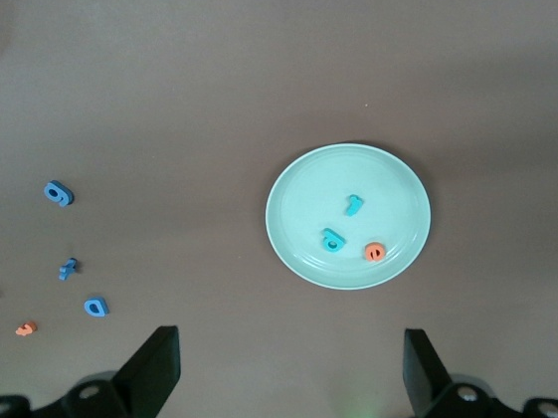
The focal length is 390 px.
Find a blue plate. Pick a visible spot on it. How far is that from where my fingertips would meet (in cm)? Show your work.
Where the fingertips would meet: at (295, 337), depth ~ 16.4 cm
Blue plate: at (310, 200), depth ~ 48.0 cm
Ahead = object depth - fingertip depth = 48.0 - 16.4 = 31.6 cm
Right of the fingertips ~ -0.1 cm
Down from the fingertips ~ -5.6 cm
Distance = sqrt(ahead**2 + right**2 + down**2) = sqrt(31.6**2 + (-0.1)**2 + (-5.6)**2) = 32.1 cm
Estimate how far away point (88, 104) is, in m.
0.452
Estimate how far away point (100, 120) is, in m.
0.459
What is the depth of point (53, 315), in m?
0.595
